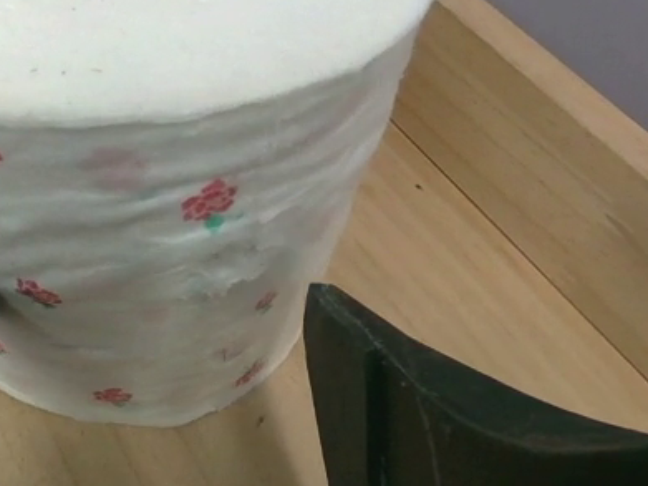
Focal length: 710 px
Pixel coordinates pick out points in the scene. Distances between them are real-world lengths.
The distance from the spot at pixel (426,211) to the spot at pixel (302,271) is 0.096 m.
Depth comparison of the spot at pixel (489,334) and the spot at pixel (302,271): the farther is the spot at pixel (489,334).
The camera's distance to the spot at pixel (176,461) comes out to 0.178 m.
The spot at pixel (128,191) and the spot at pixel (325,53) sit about 0.035 m from each other.
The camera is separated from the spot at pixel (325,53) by 0.104 m.
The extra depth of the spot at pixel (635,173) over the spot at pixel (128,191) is 0.095 m.
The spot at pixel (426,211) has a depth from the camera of 0.241 m.
